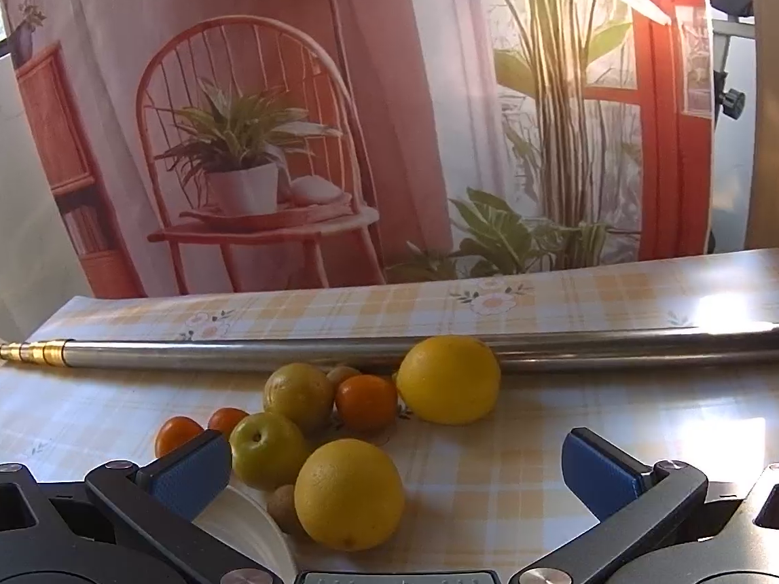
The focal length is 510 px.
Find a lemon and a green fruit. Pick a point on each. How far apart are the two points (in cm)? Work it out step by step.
Lemon: at (448, 377), depth ≈ 28.8 cm
Green fruit: at (297, 392), depth ≈ 30.9 cm
Offset across the image ≈ 9.2 cm
Depth offset = 30.9 − 28.8 = 2.1 cm
Distance = √(offset across the image² + depth offset²) = √(9.2² + 2.1²) = 9.4 cm
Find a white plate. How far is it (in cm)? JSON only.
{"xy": [233, 517], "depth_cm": 25.4}
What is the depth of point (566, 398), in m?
0.310
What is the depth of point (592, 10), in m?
0.513
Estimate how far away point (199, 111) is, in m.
0.728
